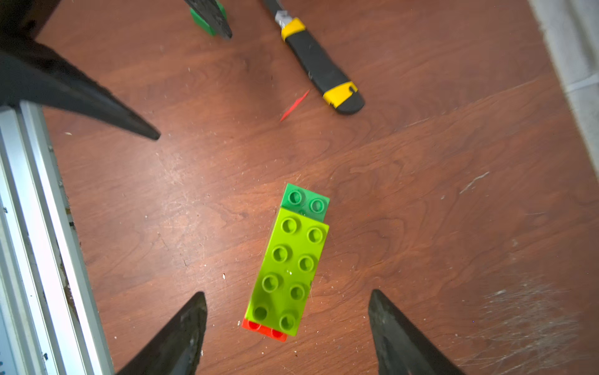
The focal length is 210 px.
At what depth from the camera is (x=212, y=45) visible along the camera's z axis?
0.915ft

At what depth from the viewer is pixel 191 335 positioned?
0.079 m

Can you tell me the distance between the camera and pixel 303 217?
0.138 m

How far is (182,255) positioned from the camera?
268 millimetres

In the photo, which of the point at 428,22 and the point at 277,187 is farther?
the point at 428,22

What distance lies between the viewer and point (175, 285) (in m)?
0.266

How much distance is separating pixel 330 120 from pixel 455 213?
0.211 metres

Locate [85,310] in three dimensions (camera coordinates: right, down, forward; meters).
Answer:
(-0.250, 0.146, 0.258)

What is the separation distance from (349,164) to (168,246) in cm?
25.7

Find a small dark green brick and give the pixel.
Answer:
(201,20)

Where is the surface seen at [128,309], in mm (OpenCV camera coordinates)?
(-201, 147, 262)

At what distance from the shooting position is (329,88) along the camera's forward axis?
10.71 inches

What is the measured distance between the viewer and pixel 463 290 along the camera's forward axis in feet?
0.939

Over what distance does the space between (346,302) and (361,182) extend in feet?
0.490

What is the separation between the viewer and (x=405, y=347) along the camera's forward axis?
0.225 feet

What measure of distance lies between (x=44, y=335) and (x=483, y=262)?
1.869 feet

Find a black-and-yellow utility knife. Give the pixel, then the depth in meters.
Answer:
(321, 68), 0.270 meters

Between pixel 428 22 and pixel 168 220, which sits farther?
pixel 428 22
